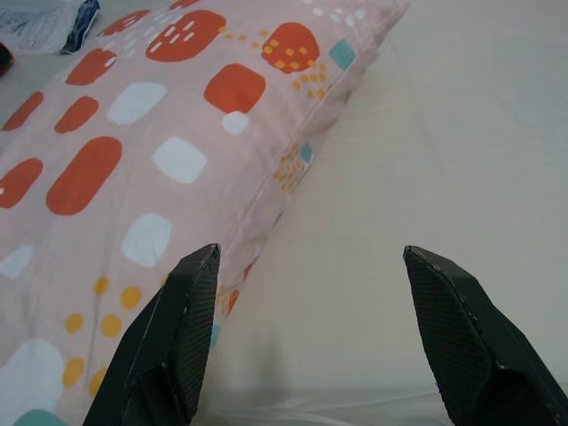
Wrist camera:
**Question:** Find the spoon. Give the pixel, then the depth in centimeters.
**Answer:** no spoon in this image

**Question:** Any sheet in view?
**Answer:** yes

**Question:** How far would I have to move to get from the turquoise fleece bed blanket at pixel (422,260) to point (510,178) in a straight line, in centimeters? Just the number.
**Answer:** no turquoise fleece bed blanket in this image

